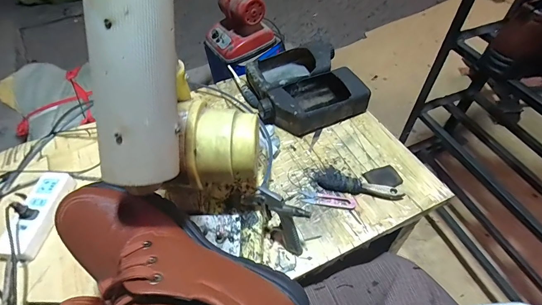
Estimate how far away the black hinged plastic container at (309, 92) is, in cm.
70.4
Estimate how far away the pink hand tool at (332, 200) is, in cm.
54.7
